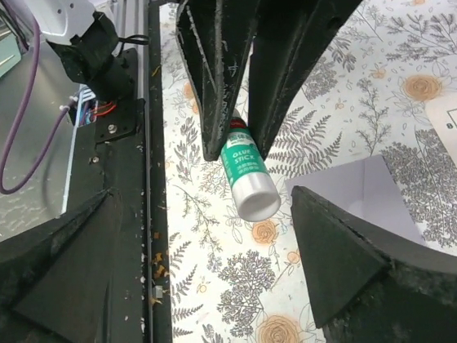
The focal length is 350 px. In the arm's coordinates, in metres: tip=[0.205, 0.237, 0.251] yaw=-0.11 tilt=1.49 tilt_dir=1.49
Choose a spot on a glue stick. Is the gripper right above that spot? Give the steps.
Glue stick: at (253, 188)
Spot straight below the gripper: (291, 307)
Offset right in the picture ≈ 0.019 m (measured parallel to the ground, though from here the point appears left of the landing spot)
Offset up in the picture ≈ 0.002 m
Picture right, in the arm's axes = (cos(yaw), sin(yaw)) = (cos(-0.11), sin(-0.11)) = (0.994, -0.110)
Picture up, in the arm's axes = (-sin(yaw), cos(yaw)) = (0.110, 0.994)
Move = offset right × picture right + offset up × picture up = 0.019 × (0.994, -0.110) + 0.002 × (0.110, 0.994) = (0.019, 0.000) m
New position = tip + move = (0.205, 0.237) + (0.019, 0.000) = (0.224, 0.237) m
Length of the move = √(0.019² + 0.000²) = 0.019 m
Lined up (within 0.02 m)? 0.019 < 0.02, so yes
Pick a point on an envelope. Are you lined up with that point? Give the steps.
Envelope: at (356, 185)
Spot straight below the gripper: (291, 307)
Offset right in the picture ≈ 0.086 m
Offset up in the picture ≈ 0.117 m
Picture right, in the arm's axes = (cos(yaw), sin(yaw)) = (cos(-0.11), sin(-0.11)) = (0.994, -0.110)
Picture up, in the arm's axes = (-sin(yaw), cos(yaw)) = (0.110, 0.994)
Move = offset right × picture right + offset up × picture up = 0.086 × (0.994, -0.110) + 0.117 × (0.110, 0.994) = (0.098, 0.107) m
New position = tip + move = (0.205, 0.237) + (0.098, 0.107) = (0.303, 0.344) m
Length of the move = √(0.098² + 0.107²) = 0.145 m
Lined up (within 0.02 m)? 0.145 ≥ 0.02, so no
